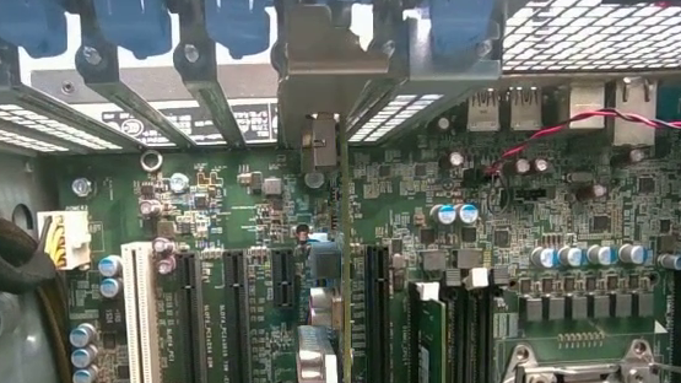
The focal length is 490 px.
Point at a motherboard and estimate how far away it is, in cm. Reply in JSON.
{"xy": [512, 297], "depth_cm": 21.8}
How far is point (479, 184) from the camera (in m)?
0.212
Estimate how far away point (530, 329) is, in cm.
21.9
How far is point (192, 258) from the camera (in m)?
0.202
